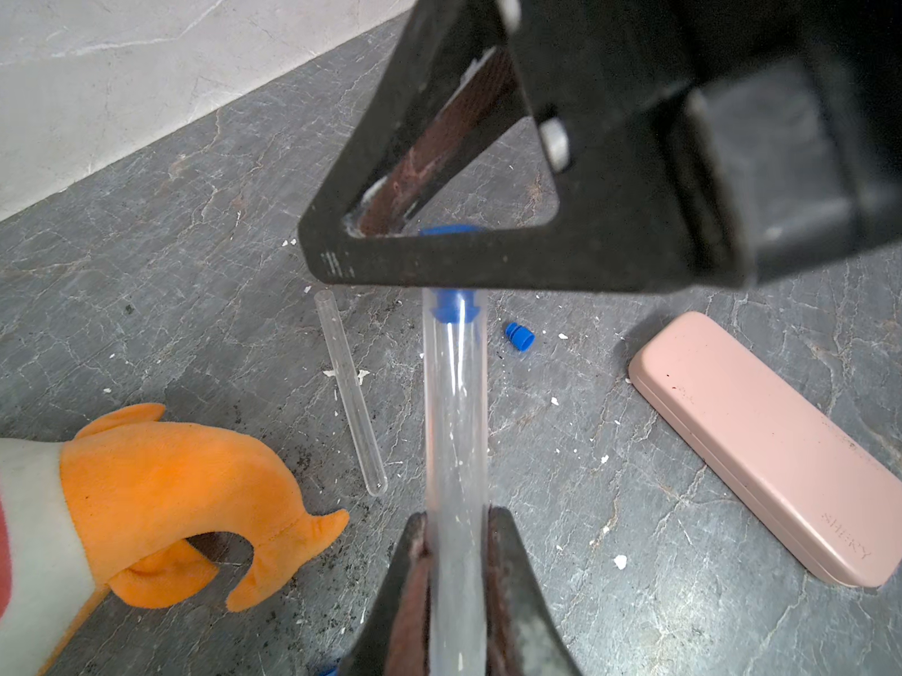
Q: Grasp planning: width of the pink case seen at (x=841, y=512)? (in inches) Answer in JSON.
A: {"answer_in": 2.8}
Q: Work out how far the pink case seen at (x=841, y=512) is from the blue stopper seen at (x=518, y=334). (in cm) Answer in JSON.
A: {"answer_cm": 20.8}
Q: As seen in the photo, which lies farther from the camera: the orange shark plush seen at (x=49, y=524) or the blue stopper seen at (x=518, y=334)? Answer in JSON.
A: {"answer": "blue stopper"}
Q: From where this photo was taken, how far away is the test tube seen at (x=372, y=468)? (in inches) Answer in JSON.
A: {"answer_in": 9.7}
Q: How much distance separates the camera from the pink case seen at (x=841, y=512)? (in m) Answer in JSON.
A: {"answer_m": 0.215}
